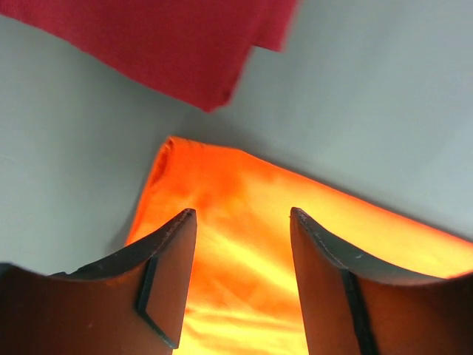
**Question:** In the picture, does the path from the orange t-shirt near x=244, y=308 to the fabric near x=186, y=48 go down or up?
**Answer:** Up.

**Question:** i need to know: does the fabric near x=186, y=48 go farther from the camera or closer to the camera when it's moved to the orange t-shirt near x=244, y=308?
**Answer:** Farther.

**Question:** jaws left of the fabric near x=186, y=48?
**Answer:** No.

